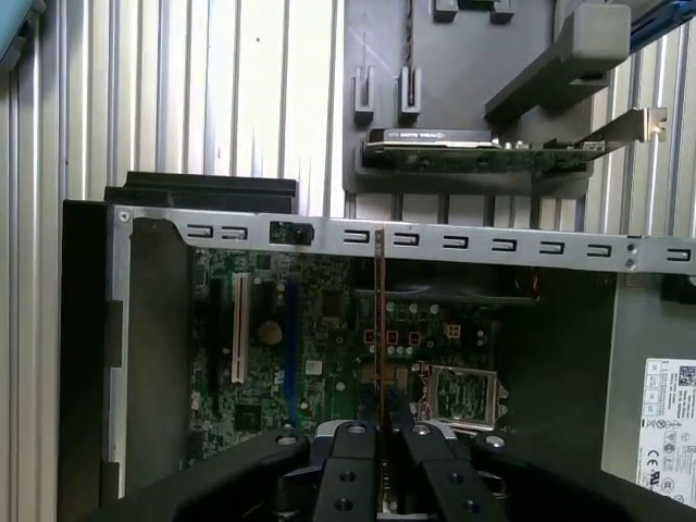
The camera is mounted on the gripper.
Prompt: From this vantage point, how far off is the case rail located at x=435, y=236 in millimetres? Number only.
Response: 191

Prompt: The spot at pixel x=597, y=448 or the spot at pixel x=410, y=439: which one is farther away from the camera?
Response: spot at pixel x=597, y=448

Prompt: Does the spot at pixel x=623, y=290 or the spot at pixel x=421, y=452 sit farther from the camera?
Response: spot at pixel x=623, y=290

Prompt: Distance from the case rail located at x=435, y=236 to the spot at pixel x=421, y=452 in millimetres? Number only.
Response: 106

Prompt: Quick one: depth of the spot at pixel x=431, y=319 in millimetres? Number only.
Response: 353

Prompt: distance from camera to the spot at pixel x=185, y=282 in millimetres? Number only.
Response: 337

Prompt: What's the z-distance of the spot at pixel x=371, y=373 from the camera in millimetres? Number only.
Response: 351

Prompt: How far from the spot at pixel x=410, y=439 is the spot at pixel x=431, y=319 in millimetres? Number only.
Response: 246

